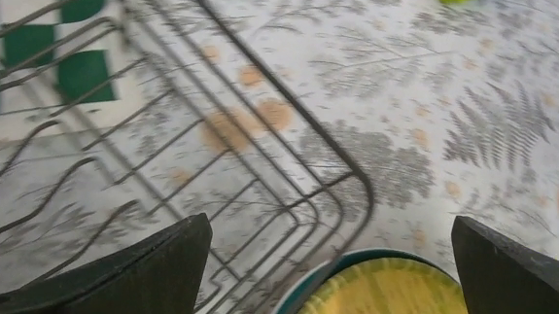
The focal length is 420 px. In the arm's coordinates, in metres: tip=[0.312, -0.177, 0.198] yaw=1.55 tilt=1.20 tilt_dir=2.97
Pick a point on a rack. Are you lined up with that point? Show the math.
Rack: at (41, 201)
Where the gripper would land if it went straight down: (244, 265)
Offset right in the image ≈ -0.139 m
Offset up in the image ≈ 0.037 m
Image right, in the arm's axes = (cos(yaw), sin(yaw)) = (cos(1.55), sin(1.55)) = (0.021, 1.000)
Image up, in the arm's axes = (-sin(yaw), cos(yaw)) = (-1.000, 0.021)
Move = offset right * image right + offset up * image up = -0.139 * (0.021, 1.000) + 0.037 * (-1.000, 0.021) = (-0.040, -0.138) m
Goal = tip + move = (0.312, -0.177) + (-0.040, -0.138) = (0.272, -0.315) m
Length of the move = sqrt((-0.040)^2 + (-0.138)^2) = 0.144 m
Lined up (within 0.02 m)? 0.144 >= 0.02, so no
